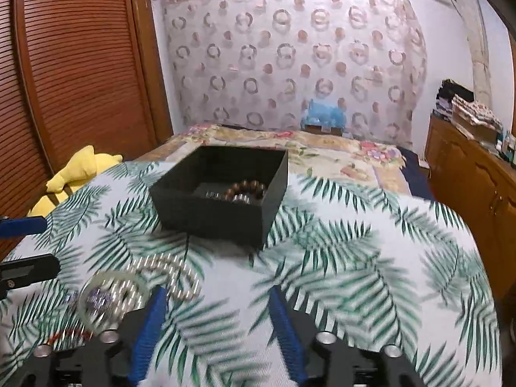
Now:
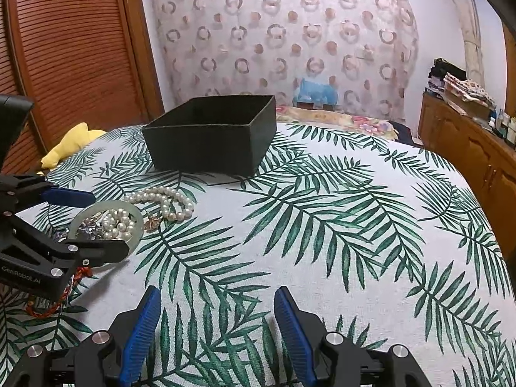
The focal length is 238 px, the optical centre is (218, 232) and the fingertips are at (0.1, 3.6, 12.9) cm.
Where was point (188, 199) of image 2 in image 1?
[196, 275]
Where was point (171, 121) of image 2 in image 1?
[180, 180]
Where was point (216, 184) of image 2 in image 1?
[224, 256]
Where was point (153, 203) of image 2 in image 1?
[160, 274]
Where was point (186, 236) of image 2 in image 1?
[194, 318]
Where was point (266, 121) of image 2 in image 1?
[278, 181]
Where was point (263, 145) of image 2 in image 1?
[273, 208]
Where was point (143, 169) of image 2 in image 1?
[149, 226]
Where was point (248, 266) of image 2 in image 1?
[251, 357]
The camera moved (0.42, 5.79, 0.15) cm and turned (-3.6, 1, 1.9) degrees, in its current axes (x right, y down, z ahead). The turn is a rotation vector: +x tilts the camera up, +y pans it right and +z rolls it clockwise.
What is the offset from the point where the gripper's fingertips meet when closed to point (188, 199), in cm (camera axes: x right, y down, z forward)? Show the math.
In image 1: (196, 275)
Lens distortion: small
With the camera's turn undone = (196, 275) rotated by (3.6, -1, -1.9) degrees = (193, 261)
Shift in y = 261 - 199 = 62 px
Pixels from centre = 261 - 232 = 29 px
Depth = (focal length · move down - pixels from centre · move ahead) / shift = (238 · 5.79 - 29 · 0.15) / 62 = (1378.02 - 4.35) / 62 = 1373.67 / 62 = 22.2 cm
Right of the camera = (x - centre x) · depth / focal length = (188 - 218) · 22.2 / 238 = -2.8 cm
Down from the camera = (y - centre y) · depth / focal length = (199 - 232) · 22.2 / 238 = -3.1 cm
Offset = (right, down, depth) - fingertips = (-2.8, -3.1, 22.2) - (0.1, 3.6, 12.9) = (-2.9, -6.7, 9.3) cm
If I closed now, would that point be between the fingertips? no
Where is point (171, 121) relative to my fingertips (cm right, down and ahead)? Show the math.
In image 1: (180, 180)
Lens distortion: too large to triangulate
Depth ≈ 28.7 cm
Right of the camera ≈ -6.1 cm
Down from the camera ≈ -14.7 cm
Offset = (right, down, depth) - fingertips = (-6.1, -14.7, 28.7) - (0.1, 3.6, 12.9) = (-6.2, -18.3, 15.8) cm
If I closed now, would that point be between the fingertips? no
